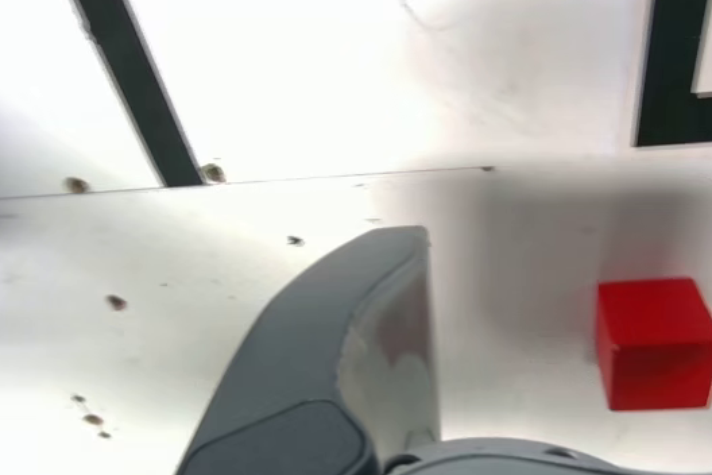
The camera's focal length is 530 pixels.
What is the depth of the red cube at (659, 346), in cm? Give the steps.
Real size ≈ 5.3 cm
Endpoints: (656, 280), (662, 408)
Size in pixels = √((662 - 656)² + (408 - 280)²) = 128 px
Distance = focal length · real size / size in pixels = 530 · 5.3 / 128 = 21.9 cm
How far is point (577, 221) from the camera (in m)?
0.210
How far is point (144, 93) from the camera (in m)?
0.196
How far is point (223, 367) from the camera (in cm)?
28.9
